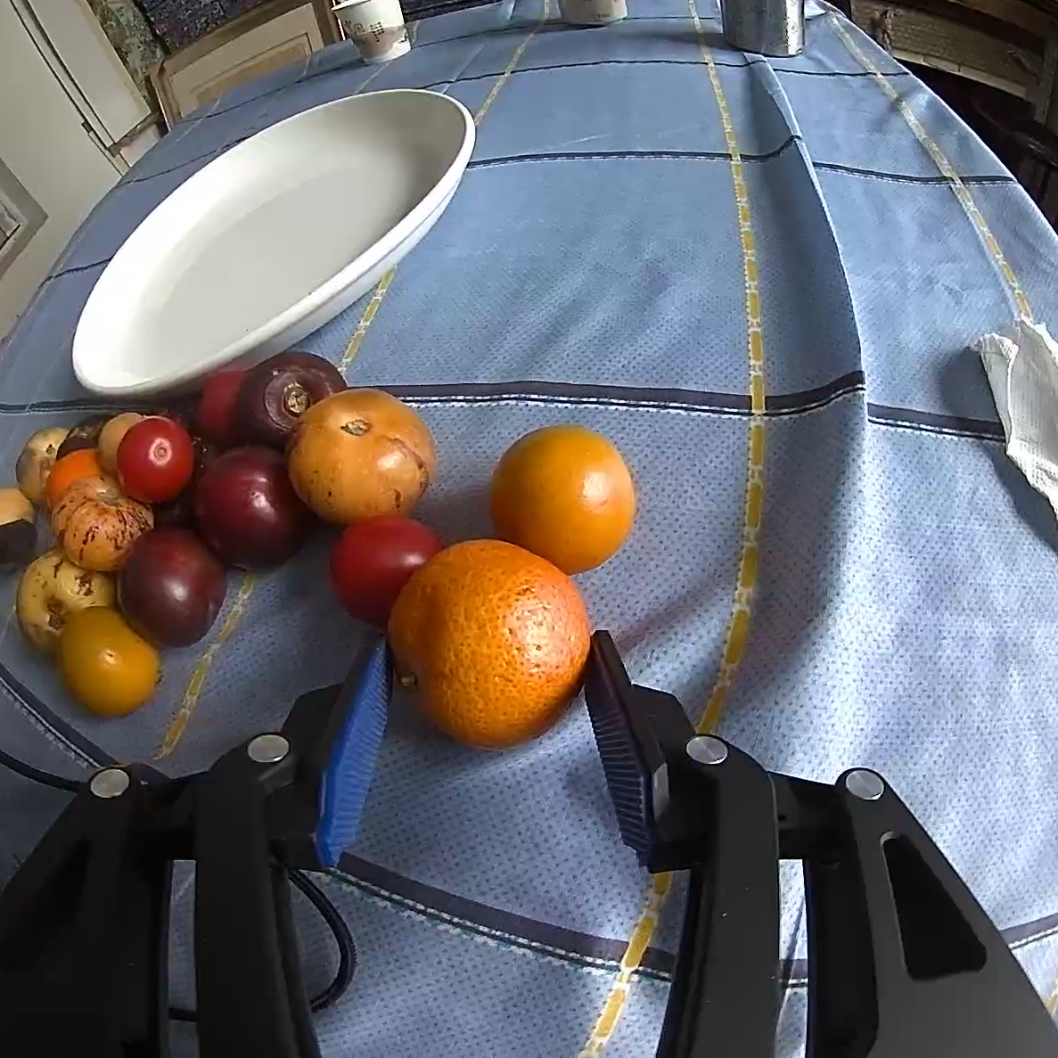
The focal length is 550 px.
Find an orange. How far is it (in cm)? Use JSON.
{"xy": [488, 629], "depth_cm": 10.4}
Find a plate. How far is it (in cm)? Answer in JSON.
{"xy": [291, 223], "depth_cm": 27.5}
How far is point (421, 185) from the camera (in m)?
0.249
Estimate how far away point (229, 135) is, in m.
0.456
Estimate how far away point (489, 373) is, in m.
0.194
